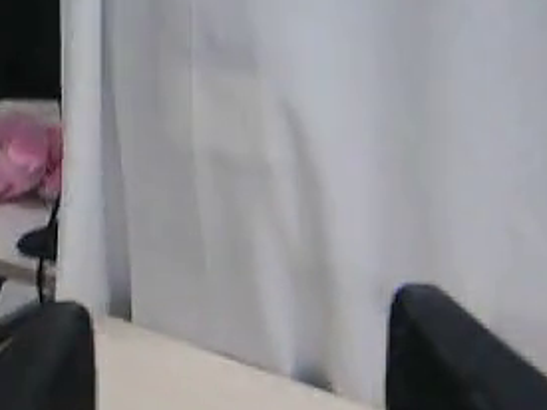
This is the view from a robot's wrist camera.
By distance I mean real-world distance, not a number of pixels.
The straight-line distance between the point at x=351, y=405 and the point at x=329, y=343 is 6 cm.
The point at x=281, y=118 has a depth from the camera of 83 cm.
Between the point at x=542, y=329 and the point at x=112, y=289, the one closer to the camera is the point at x=542, y=329.
distance from the point at x=498, y=253 to the point at x=281, y=118 is roughly 21 cm
The actual distance between the point at x=542, y=329 and the point at x=112, y=289 is close to 44 cm.
The estimated depth of the point at x=351, y=405 from the camera is 90 cm.
The camera sees the point at x=317, y=10 at a depth of 78 cm.
The camera sees the point at x=498, y=253 at a depth of 79 cm.
